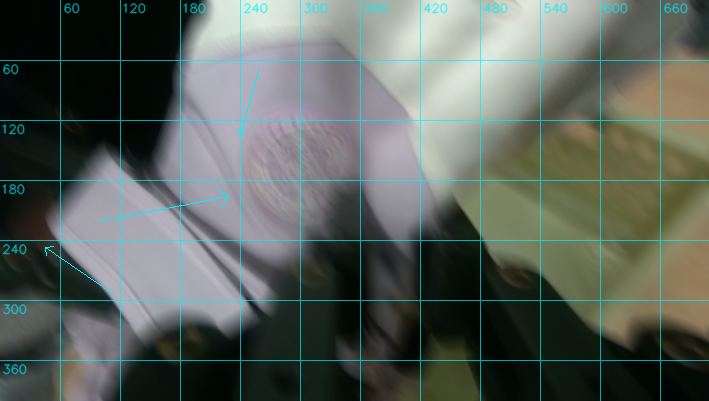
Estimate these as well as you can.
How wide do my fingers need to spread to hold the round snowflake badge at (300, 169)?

0.023 metres

